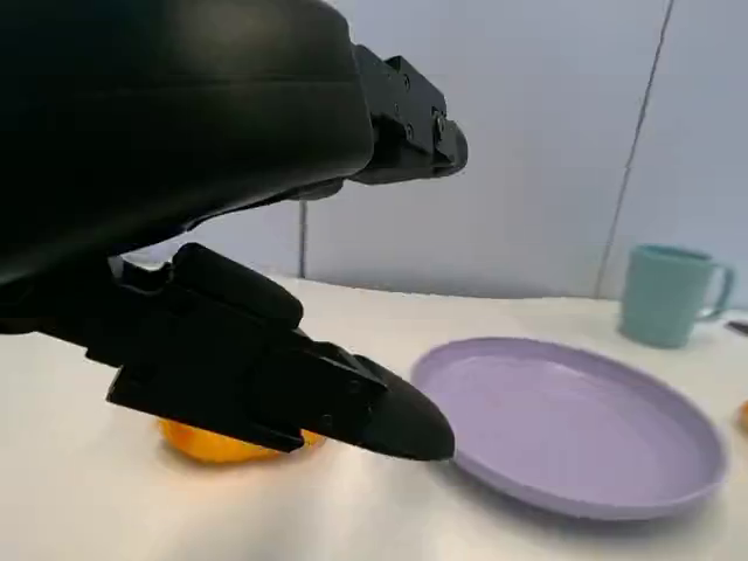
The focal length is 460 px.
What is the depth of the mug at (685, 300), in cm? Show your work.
Physical size: about 10.0 cm
Edge pixels: (626, 288), (725, 308)
Apparent size = sqrt((725 - 626)^2 + (308 - 288)^2) = 101 px
Depth = focal length * physical size / apparent size = 460 * 10.0 / 101 = 45.5 cm
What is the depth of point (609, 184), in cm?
55.3
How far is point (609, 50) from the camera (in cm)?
49.9
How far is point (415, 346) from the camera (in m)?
0.445
